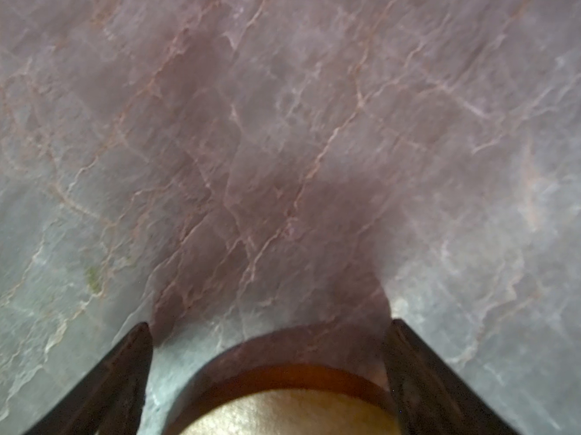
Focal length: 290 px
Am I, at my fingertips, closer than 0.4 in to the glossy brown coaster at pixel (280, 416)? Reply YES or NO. NO
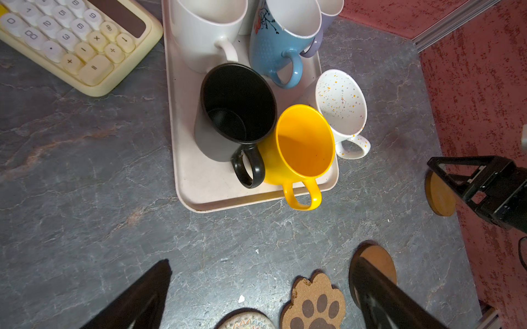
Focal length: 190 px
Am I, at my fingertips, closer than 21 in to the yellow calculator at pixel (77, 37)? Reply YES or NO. YES
